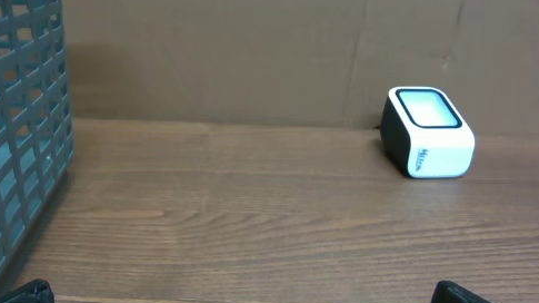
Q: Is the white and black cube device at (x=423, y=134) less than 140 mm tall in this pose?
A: Yes.
